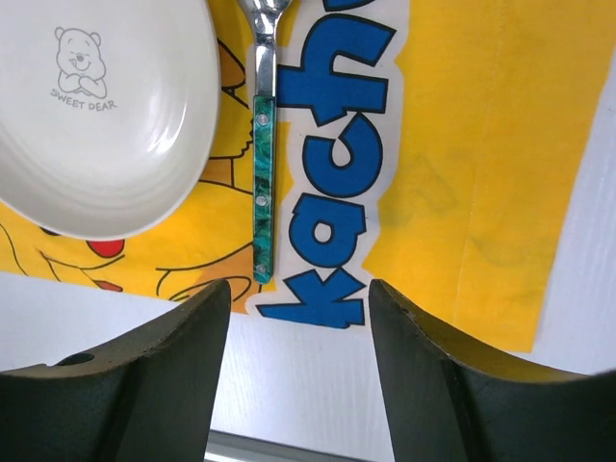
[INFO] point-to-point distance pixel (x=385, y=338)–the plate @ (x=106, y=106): 8.3 inches
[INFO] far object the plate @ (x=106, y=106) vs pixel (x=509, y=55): The plate @ (x=106, y=106)
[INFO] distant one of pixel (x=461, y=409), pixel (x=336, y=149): Pixel (x=336, y=149)
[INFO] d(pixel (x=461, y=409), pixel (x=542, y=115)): 6.4 inches
